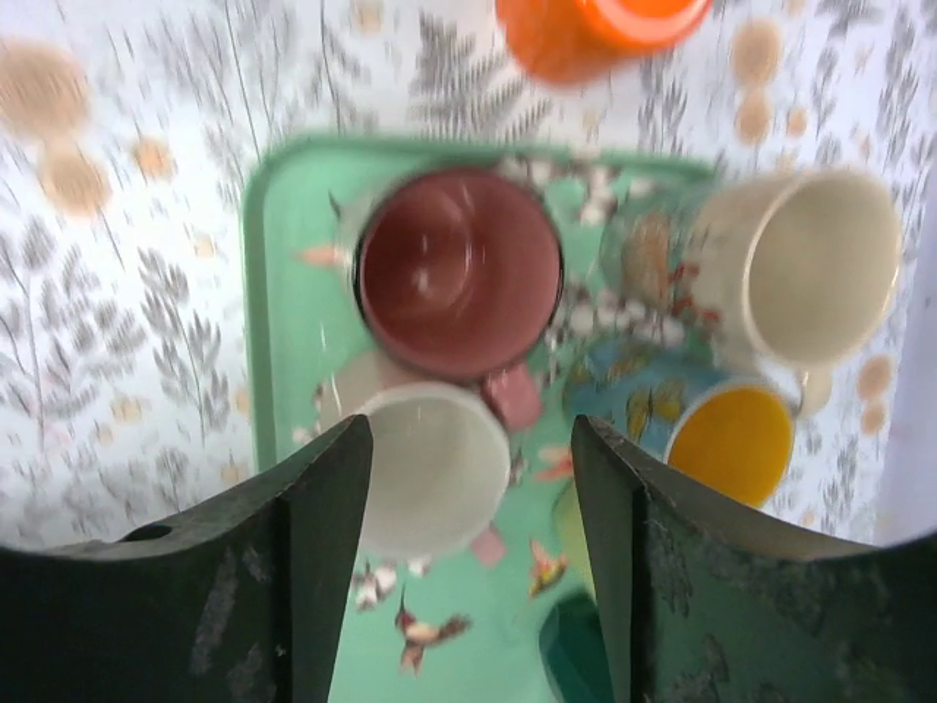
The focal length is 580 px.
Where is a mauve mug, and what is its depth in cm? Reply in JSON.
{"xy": [460, 255], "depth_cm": 33.7}
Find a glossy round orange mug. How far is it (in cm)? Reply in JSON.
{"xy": [567, 43], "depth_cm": 28.1}
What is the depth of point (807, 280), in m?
0.300
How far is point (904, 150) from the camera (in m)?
0.433
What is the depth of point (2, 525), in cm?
31.1
